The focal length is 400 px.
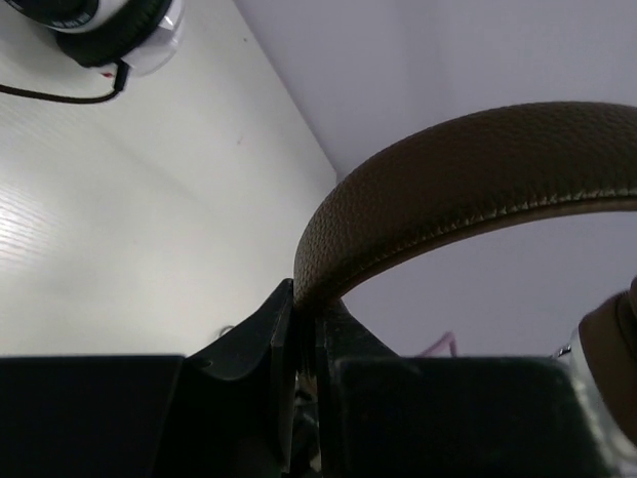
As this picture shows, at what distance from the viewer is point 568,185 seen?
0.082 meters

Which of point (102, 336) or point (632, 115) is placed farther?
point (102, 336)

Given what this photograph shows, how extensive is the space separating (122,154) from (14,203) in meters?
0.112

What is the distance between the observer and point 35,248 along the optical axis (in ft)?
0.955

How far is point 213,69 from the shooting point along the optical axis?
521 mm

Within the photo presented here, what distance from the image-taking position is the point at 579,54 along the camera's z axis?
0.622 metres

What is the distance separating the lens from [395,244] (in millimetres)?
94

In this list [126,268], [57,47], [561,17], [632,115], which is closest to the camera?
[632,115]

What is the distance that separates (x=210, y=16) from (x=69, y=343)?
42.6 centimetres

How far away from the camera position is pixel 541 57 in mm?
634

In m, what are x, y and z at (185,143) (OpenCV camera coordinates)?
(-0.152, -0.109, 0.460)

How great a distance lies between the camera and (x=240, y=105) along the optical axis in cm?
58.1

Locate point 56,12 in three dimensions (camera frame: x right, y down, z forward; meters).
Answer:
(-0.172, -0.149, 0.265)

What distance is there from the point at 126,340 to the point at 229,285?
7.03 inches

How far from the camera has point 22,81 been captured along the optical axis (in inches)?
11.35

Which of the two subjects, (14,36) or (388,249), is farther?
(14,36)

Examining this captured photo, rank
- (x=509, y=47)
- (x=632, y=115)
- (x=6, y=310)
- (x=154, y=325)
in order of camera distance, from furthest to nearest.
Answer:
(x=509, y=47), (x=154, y=325), (x=6, y=310), (x=632, y=115)

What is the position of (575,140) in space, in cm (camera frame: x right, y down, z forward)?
(5.6, -2.2, 8.6)

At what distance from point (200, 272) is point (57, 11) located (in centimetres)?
28.5

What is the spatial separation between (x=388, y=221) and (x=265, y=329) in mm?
39

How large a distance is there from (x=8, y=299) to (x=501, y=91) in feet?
2.492

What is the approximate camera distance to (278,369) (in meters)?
0.080

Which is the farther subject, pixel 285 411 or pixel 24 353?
pixel 24 353
